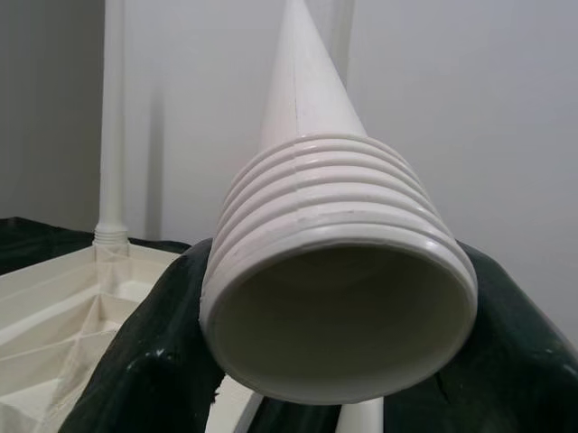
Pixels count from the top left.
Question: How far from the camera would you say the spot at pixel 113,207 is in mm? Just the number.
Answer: 552

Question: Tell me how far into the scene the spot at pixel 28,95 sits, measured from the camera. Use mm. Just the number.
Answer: 799

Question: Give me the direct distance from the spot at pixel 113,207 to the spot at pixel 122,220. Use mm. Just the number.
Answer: 26

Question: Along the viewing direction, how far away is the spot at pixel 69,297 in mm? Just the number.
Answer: 448

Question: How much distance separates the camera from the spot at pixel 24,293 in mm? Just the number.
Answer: 423

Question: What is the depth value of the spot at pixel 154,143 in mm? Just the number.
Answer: 666

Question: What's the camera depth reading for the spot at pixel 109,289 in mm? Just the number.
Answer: 499

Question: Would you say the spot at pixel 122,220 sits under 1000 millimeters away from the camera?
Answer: Yes.

